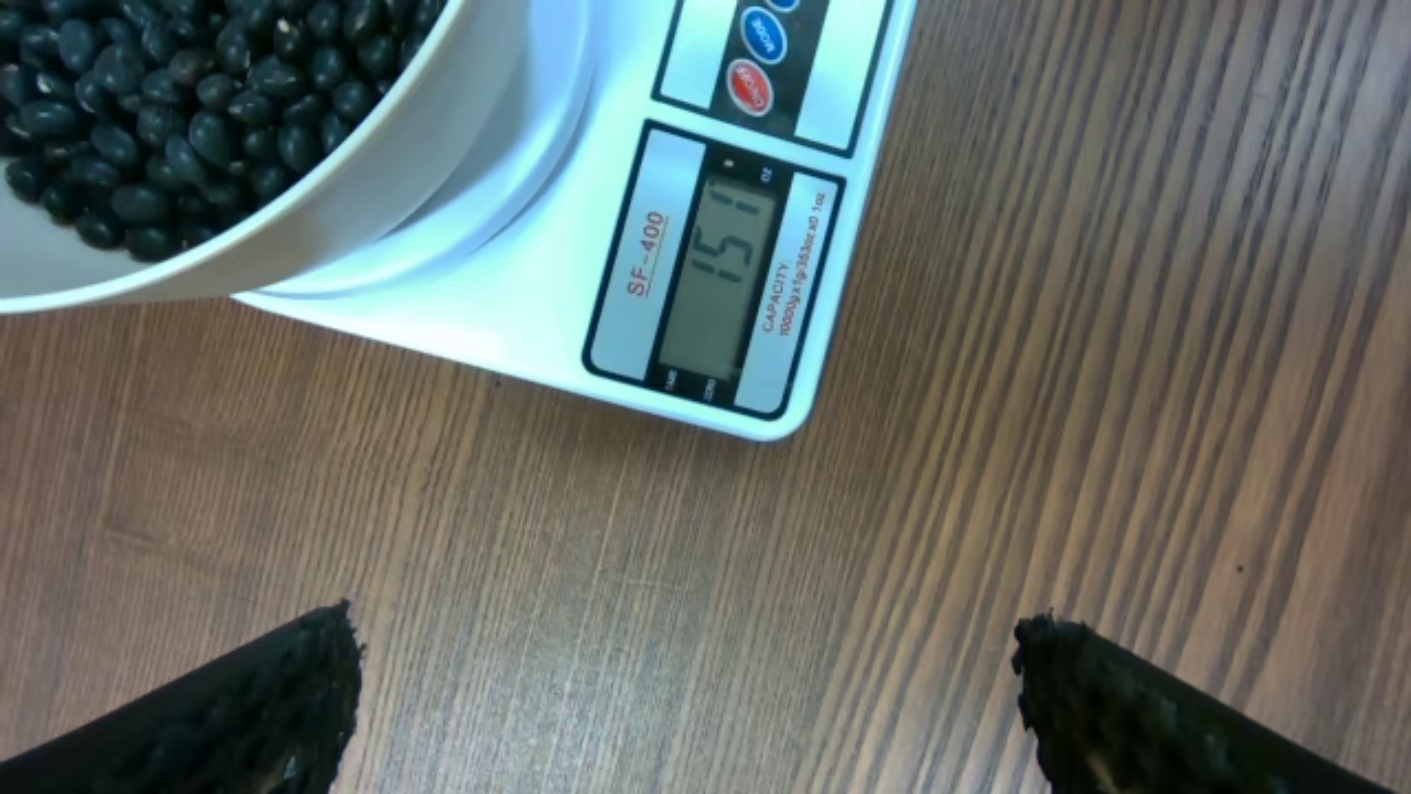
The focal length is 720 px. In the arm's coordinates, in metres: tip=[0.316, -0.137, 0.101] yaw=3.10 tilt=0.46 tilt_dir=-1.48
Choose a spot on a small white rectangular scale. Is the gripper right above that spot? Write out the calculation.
Small white rectangular scale: at (649, 296)
Where the gripper would land: (728, 516)
Gap right in the image ~ -0.021 m
Gap up in the image ~ 0.060 m
Image right, in the arm's axes = (cos(yaw), sin(yaw)) = (cos(3.10), sin(3.10)) = (-0.999, 0.042)
Image up, in the arm's axes = (-sin(yaw), cos(yaw)) = (-0.042, -0.999)
Move = gap right * image right + gap up * image up = -0.021 * (-0.999, 0.042) + 0.060 * (-0.042, -0.999) = (0.018, -0.061) m
New position = tip + move = (0.316, -0.137) + (0.018, -0.061) = (0.334, -0.198) m
Length of the move = sqrt(0.018**2 + (-0.061)**2) = 0.064 m
Lined up (within 0.02 m)? 0.064 >= 0.02, so no
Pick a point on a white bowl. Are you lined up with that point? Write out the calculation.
White bowl: at (369, 186)
Where the gripper would land: (728, 516)
Gap right in the image ~ -0.056 m
Gap up in the image ~ 0.068 m
Image right, in the arm's axes = (cos(yaw), sin(yaw)) = (cos(3.10), sin(3.10)) = (-0.999, 0.042)
Image up, in the arm's axes = (-sin(yaw), cos(yaw)) = (-0.042, -0.999)
Move = gap right * image right + gap up * image up = -0.056 * (-0.999, 0.042) + 0.068 * (-0.042, -0.999) = (0.053, -0.070) m
New position = tip + move = (0.316, -0.137) + (0.053, -0.070) = (0.369, -0.207) m
Length of the move = sqrt(0.053**2 + (-0.070)**2) = 0.088 m
Lined up (within 0.02 m)? 0.088 >= 0.02, so no
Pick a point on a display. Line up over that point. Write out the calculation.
Display: at (728, 252)
Where the gripper would land: (728, 516)
Gap right in the image ~ 0.000 m
Gap up in the image ~ 0.072 m
Image right, in the arm's axes = (cos(yaw), sin(yaw)) = (cos(3.10), sin(3.10)) = (-0.999, 0.042)
Image up, in the arm's axes = (-sin(yaw), cos(yaw)) = (-0.042, -0.999)
Move = gap right * image right + gap up * image up = 0.000 * (-0.999, 0.042) + 0.072 * (-0.042, -0.999) = (-0.003, -0.072) m
New position = tip + move = (0.316, -0.137) + (-0.003, -0.072) = (0.313, -0.209) m
Length of the move = sqrt((-0.003)**2 + (-0.072)**2) = 0.072 m
Lined up before the move (within 0.02 m)? 0.072 >= 0.02, so no
